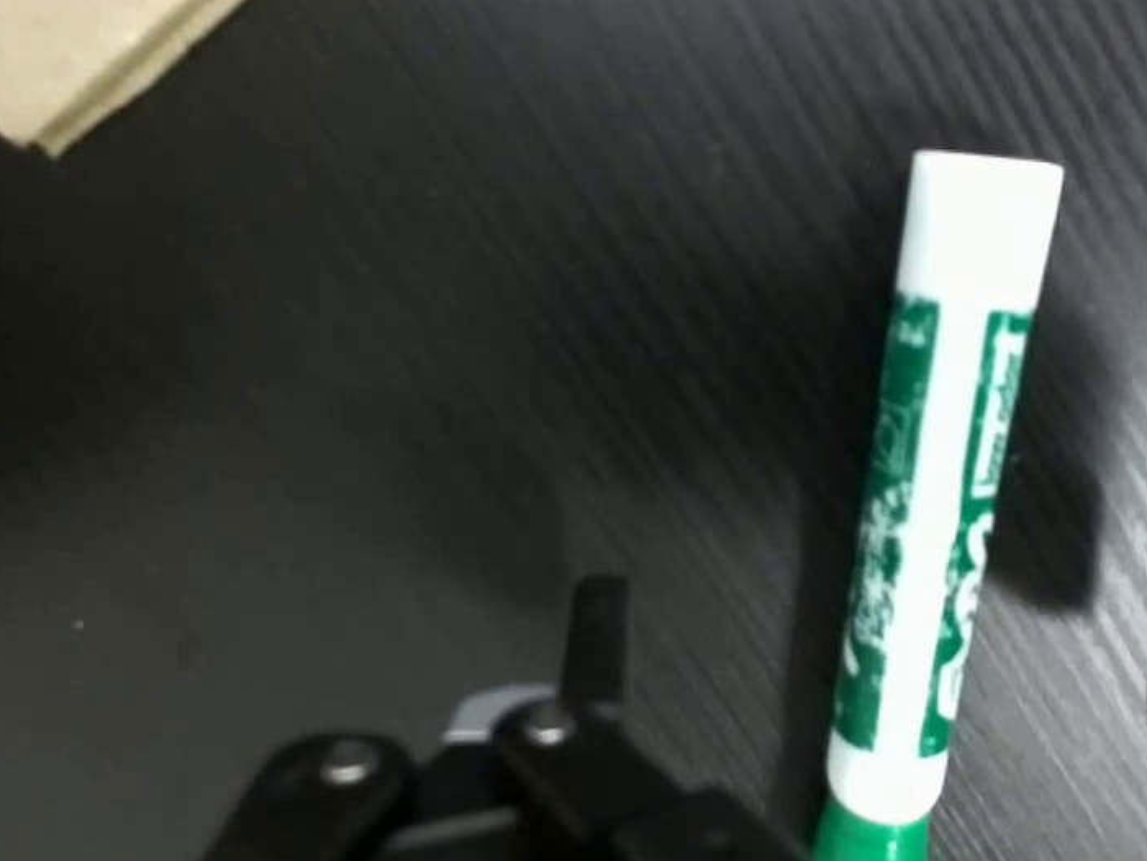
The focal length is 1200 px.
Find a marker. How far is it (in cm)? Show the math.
Pixel: (931, 466)
Endpoints: (864, 515), (987, 537)
Size in pixels = sqrt((987 - 864)**2 + (537 - 515)**2) = 125 px
True size ~ 1.6 cm
Distance from the camera = focal length * true size / size in pixels = 1200 * 1.6 / 125 = 15.4 cm
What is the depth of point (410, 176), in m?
0.158
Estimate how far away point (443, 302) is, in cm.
16.3
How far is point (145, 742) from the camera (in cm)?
18.2
